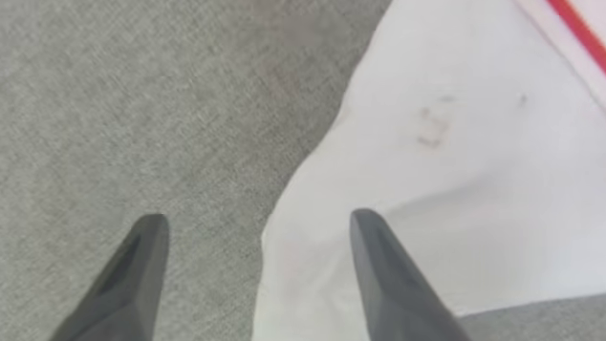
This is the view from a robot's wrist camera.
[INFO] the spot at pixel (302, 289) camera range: 14.1 centimetres.
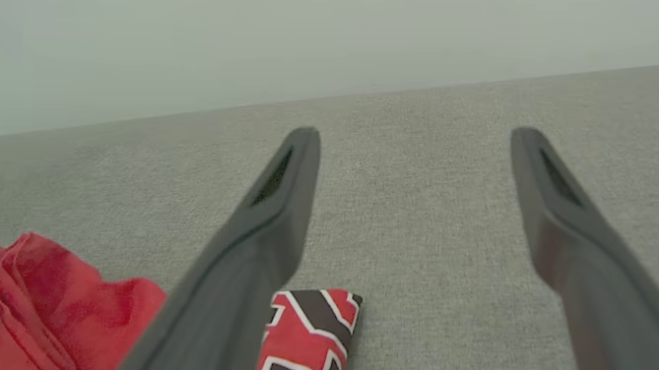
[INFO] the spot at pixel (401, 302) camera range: 26.4 centimetres.
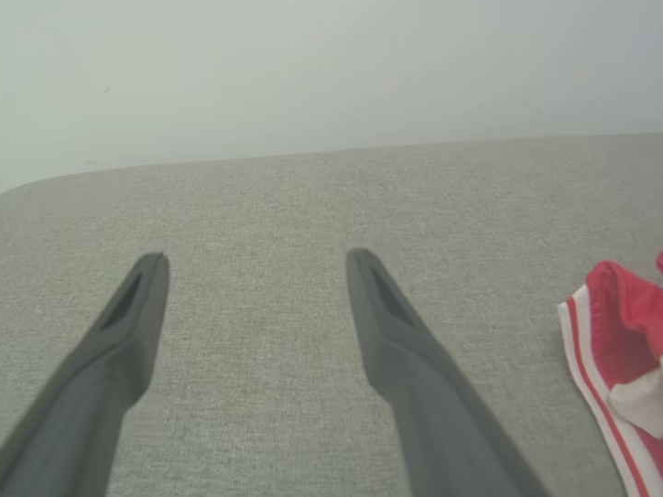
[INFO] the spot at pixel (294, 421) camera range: 21.5 centimetres.
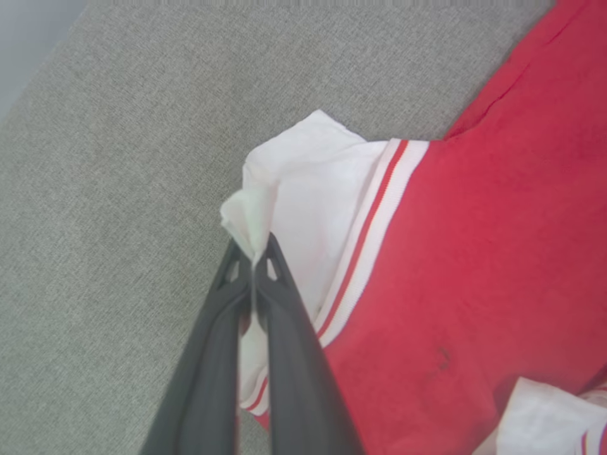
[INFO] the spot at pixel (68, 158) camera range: 17.7 centimetres.
